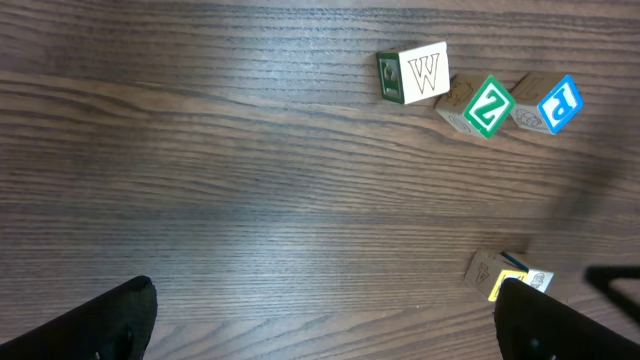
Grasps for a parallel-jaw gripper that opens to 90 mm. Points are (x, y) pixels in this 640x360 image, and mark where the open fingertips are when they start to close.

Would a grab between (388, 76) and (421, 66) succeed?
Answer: No

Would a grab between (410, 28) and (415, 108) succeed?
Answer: Yes

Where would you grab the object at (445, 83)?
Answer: [[387, 22], [419, 114]]

